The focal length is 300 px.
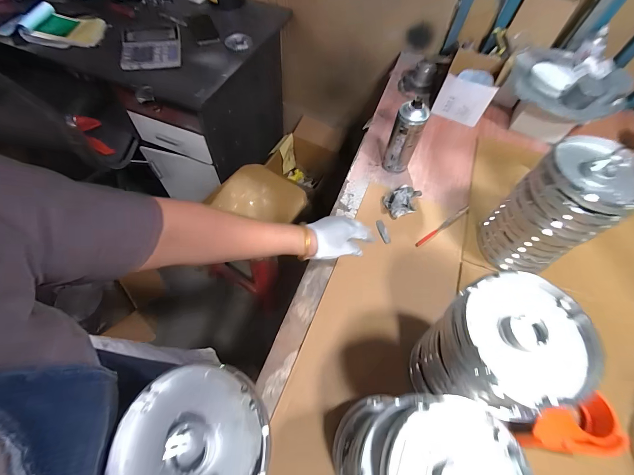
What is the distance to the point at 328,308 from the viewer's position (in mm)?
549

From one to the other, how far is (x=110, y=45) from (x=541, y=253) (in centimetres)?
117.4

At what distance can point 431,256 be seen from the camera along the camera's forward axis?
2.008 feet

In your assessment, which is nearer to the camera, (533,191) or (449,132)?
(533,191)

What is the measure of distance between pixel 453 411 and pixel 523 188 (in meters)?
0.400

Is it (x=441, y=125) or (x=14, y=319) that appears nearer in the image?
(x=14, y=319)

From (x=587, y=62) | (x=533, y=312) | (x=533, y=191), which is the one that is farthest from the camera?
(x=587, y=62)

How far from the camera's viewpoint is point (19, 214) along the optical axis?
196mm

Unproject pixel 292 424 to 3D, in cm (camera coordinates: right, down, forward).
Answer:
(-3.8, 29.1, 46.2)

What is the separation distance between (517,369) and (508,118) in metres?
0.782

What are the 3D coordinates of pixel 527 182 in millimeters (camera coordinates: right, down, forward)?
(353, -92, 500)

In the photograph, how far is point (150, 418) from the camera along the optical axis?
0.283m

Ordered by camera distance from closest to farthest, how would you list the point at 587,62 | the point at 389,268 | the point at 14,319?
the point at 14,319
the point at 389,268
the point at 587,62

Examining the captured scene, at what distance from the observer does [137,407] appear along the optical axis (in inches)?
11.09

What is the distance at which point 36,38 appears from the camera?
826 mm

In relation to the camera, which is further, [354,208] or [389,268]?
[354,208]

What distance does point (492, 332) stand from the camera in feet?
1.100

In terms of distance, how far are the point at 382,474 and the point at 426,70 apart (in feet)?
2.866

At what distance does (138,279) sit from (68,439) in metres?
0.845

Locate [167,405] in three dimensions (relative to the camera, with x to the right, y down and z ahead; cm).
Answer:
(-14.5, 16.3, 28.9)

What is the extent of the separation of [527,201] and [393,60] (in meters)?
0.747

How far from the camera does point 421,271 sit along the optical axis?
0.594m

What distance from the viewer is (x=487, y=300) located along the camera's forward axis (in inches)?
13.71
